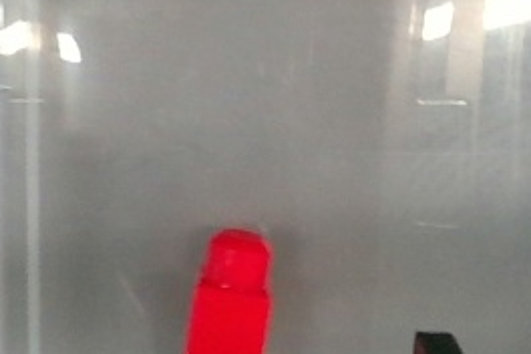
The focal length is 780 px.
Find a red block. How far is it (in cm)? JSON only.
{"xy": [230, 308], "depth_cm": 30.9}
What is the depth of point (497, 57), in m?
0.339
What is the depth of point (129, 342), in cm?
34.8
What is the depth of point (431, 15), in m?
0.339
